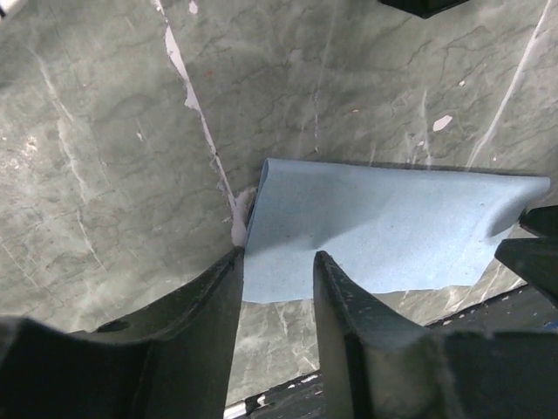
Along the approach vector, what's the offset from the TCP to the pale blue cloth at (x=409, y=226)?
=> 2.0 cm
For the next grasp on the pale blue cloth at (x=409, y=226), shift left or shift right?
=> right
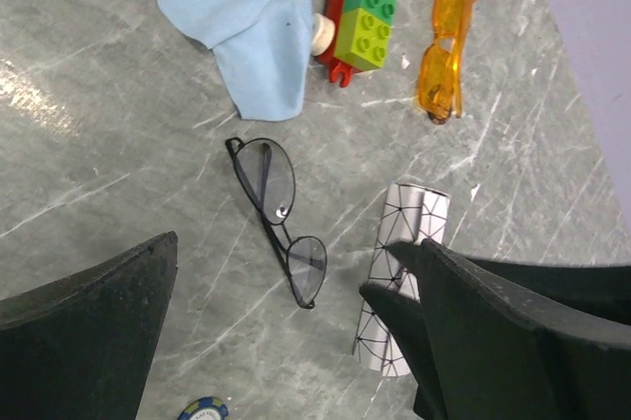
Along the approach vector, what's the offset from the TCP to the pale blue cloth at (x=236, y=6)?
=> 17.7 cm
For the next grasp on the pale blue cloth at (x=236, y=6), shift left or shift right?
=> left
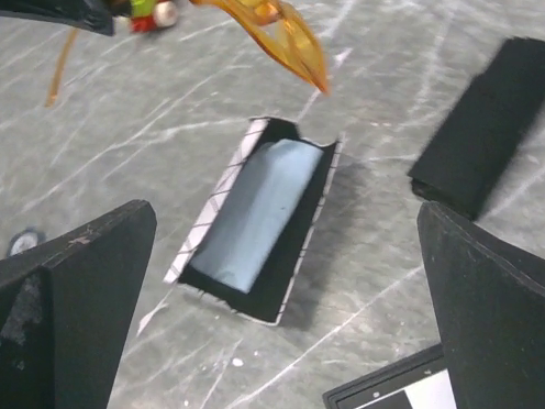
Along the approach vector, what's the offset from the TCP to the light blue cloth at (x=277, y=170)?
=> 17.6 cm
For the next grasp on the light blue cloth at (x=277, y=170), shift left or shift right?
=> left
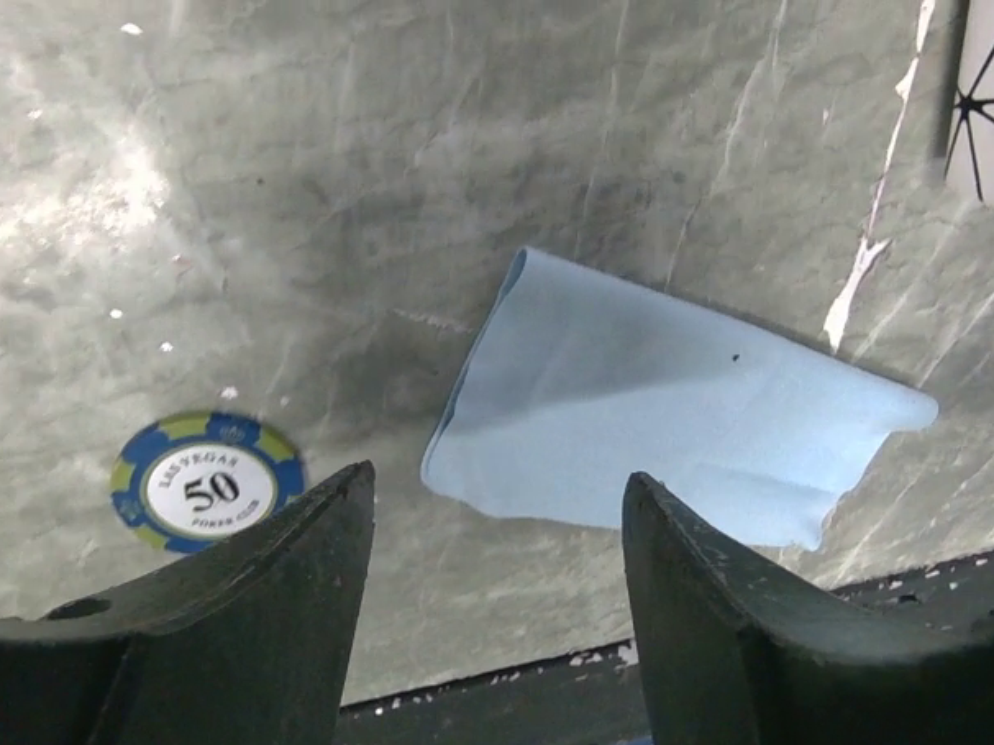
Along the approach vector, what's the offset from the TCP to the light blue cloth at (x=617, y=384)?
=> 3.2 cm
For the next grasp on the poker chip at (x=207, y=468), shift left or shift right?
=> left
